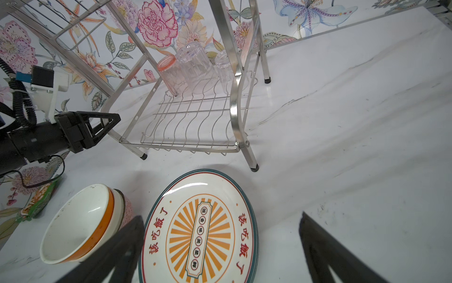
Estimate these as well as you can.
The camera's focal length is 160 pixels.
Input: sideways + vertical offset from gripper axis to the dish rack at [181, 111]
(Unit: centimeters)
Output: left 11.4 centimeters, then down 7.5 centimeters
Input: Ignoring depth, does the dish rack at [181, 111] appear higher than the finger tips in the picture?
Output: yep
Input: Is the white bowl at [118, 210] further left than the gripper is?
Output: yep
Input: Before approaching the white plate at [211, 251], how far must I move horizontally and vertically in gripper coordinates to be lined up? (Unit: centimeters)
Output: left 1.2 centimeters, then down 17.2 centimeters
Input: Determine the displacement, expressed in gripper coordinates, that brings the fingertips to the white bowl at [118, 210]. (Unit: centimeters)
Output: left 18.0 centimeters, then down 15.7 centimeters, then forward 13.8 centimeters
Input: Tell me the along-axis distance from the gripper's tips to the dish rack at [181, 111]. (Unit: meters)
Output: 0.409 meters
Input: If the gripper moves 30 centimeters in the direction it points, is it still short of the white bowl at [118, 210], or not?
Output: nope
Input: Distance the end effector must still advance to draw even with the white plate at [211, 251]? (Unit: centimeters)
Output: 7.9 centimeters
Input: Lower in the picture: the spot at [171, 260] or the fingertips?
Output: the spot at [171, 260]
